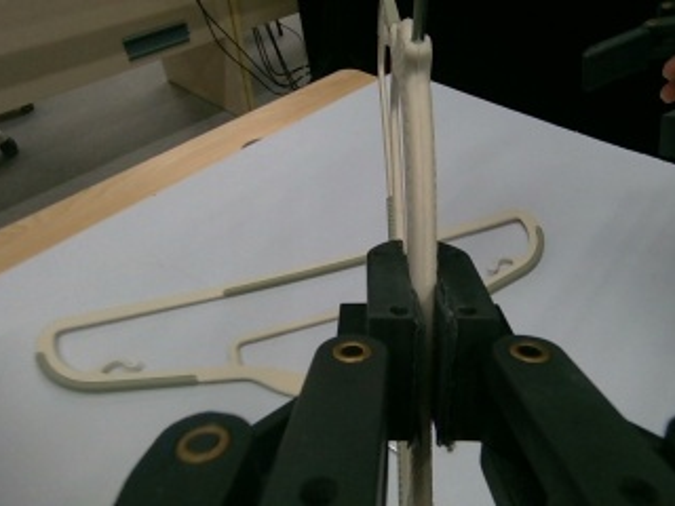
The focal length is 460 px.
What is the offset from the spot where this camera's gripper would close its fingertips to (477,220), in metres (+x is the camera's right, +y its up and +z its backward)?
(0.114, 0.038, -0.308)

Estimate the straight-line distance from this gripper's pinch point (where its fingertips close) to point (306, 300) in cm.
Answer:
26.0

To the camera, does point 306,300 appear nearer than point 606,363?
No

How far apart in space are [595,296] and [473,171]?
18.6cm

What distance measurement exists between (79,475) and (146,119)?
1.79 metres

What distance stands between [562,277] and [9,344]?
430 millimetres

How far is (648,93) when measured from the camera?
2.523 feet

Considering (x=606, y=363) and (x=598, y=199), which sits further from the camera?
(x=598, y=199)

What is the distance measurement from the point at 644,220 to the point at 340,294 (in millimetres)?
294

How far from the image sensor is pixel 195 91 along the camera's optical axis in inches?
78.03

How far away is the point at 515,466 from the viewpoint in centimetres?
6.6

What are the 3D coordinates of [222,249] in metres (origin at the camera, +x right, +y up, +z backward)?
(-0.101, 0.003, -0.412)

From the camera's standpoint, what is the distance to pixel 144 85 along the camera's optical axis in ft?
6.77

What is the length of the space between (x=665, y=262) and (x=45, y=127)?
207.2cm

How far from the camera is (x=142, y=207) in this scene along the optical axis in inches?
18.15

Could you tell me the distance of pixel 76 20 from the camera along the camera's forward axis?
1269 millimetres

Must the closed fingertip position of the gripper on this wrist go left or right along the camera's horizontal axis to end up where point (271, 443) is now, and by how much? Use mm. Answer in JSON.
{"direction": "left", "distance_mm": 27}

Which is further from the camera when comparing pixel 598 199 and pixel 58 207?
pixel 58 207

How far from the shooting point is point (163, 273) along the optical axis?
15.61 inches

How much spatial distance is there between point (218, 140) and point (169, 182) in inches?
3.68

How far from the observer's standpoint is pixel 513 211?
0.42 meters

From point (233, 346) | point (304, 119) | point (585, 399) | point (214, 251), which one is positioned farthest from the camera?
point (304, 119)

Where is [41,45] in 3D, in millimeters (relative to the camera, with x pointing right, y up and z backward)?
(-773, 544, -1243)

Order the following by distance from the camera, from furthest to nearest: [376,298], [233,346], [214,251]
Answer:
[214,251] → [233,346] → [376,298]

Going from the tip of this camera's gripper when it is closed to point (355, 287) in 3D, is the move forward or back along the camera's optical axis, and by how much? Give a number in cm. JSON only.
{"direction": "forward", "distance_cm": 26.1}

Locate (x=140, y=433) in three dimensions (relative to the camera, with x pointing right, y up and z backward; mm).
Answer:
(-124, -114, -297)

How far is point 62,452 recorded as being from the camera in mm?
291
